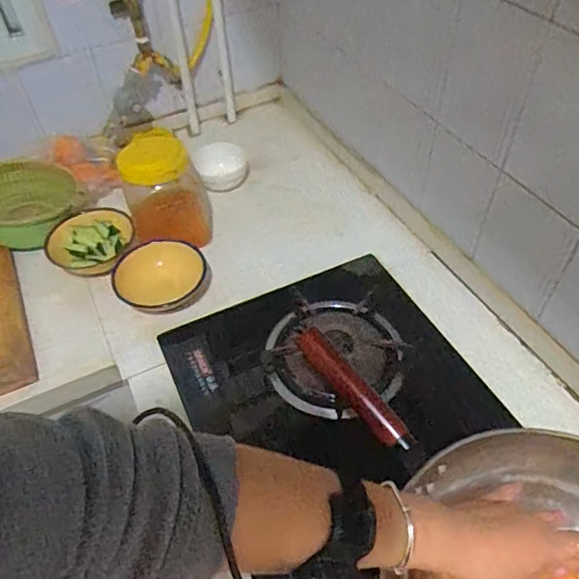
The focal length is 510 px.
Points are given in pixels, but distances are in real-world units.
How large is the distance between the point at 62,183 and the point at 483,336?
0.884 metres

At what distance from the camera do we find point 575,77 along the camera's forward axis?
60.1 cm

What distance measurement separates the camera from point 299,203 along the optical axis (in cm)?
102.9

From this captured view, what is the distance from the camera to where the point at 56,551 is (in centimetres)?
24.8

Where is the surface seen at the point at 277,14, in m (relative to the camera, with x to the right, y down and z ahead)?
(-0.029, -0.642, 1.213)

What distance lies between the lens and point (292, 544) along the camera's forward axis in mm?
334

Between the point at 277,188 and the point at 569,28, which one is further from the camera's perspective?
the point at 277,188

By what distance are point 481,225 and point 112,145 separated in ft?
2.619

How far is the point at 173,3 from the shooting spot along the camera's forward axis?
1.036 metres

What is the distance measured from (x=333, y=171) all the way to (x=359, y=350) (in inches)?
17.62

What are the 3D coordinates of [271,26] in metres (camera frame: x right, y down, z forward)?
(-0.044, -0.622, 1.229)

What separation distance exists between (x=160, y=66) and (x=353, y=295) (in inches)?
26.52

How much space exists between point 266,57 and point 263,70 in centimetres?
3.5

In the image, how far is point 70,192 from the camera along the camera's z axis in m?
1.069

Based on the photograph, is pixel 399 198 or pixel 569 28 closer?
pixel 569 28

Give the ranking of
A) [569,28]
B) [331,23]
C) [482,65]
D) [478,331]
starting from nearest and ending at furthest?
[569,28] → [482,65] → [478,331] → [331,23]

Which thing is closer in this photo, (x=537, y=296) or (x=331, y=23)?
(x=537, y=296)

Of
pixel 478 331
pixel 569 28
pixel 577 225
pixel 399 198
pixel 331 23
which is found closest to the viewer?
pixel 569 28

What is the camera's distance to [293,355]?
750 millimetres

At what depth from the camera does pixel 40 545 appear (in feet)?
0.793

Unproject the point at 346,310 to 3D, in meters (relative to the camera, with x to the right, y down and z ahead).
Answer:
(0.092, 0.034, 0.821)

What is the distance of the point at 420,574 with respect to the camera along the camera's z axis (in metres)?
0.499

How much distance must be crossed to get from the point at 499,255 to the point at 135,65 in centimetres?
82.7
